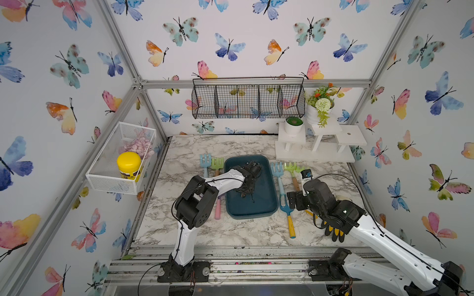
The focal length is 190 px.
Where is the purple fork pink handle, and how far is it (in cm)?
(217, 209), 91.2 cm
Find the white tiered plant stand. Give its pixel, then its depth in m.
(329, 142), 1.221 m
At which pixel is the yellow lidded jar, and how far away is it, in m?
(129, 162), 0.638 m
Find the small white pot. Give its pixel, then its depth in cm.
(293, 125), 96.3 cm
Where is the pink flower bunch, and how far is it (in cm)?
(142, 146), 70.5 cm
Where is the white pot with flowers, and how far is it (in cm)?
(320, 101), 83.6 cm
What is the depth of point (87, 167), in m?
0.599
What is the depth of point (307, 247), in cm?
83.2
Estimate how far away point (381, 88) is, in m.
0.913
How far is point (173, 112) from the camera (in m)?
1.118
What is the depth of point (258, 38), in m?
0.830
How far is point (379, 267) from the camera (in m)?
0.549
